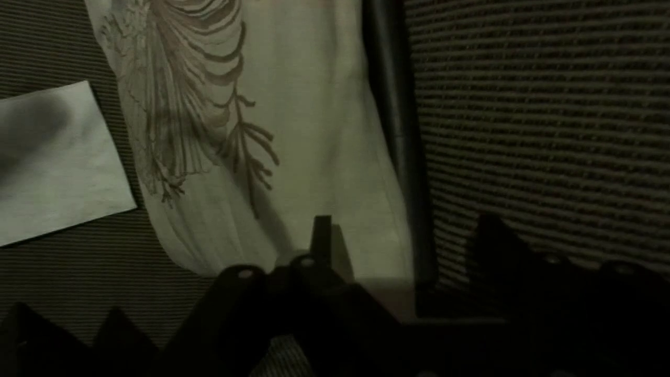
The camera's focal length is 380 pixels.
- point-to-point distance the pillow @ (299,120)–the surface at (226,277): 0.092 m
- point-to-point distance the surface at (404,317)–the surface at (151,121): 0.235 m
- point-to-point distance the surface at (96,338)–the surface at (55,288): 0.084 m
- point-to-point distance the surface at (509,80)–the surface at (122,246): 0.507 m
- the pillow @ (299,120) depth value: 0.182 m
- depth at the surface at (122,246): 0.509 m
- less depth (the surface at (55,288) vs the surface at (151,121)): the surface at (151,121)
